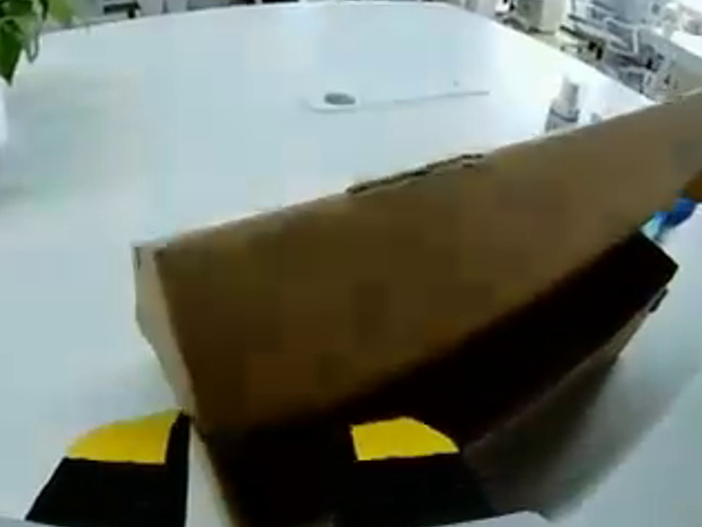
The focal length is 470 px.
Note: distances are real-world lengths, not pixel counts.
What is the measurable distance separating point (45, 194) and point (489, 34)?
971 mm

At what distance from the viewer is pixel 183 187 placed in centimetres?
40.5

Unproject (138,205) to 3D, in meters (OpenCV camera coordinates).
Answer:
(-0.184, -0.049, 0.379)

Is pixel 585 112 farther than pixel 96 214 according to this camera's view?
Yes

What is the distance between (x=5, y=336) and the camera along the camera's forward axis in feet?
0.83

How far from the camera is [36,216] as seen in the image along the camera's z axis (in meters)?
0.35

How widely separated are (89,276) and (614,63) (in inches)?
173.69

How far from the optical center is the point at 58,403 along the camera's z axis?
231 mm

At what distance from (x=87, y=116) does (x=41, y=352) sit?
36.3cm

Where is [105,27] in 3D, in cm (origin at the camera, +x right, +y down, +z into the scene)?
(-50.4, -49.4, 79.8)

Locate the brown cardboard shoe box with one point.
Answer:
(425,323)

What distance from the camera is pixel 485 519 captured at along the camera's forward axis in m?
0.07

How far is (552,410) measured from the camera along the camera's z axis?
0.908 feet

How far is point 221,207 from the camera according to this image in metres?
0.39

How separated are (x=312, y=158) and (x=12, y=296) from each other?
1.012ft

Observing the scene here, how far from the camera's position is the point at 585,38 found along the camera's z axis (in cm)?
353.7

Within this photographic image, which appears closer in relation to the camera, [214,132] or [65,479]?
[65,479]

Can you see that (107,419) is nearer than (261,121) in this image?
Yes
